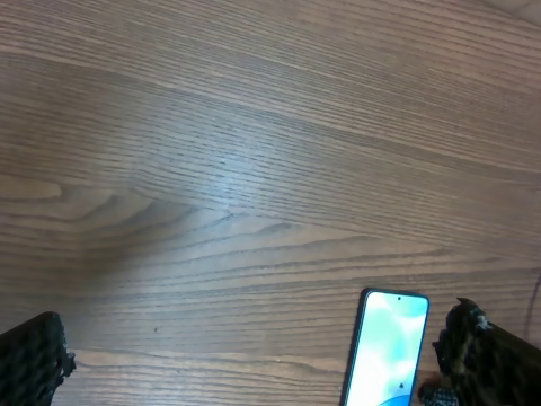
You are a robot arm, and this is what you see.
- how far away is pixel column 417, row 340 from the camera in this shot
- 37.1 cm
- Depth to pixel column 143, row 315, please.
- 28.5 cm
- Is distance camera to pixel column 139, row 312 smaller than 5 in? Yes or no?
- No
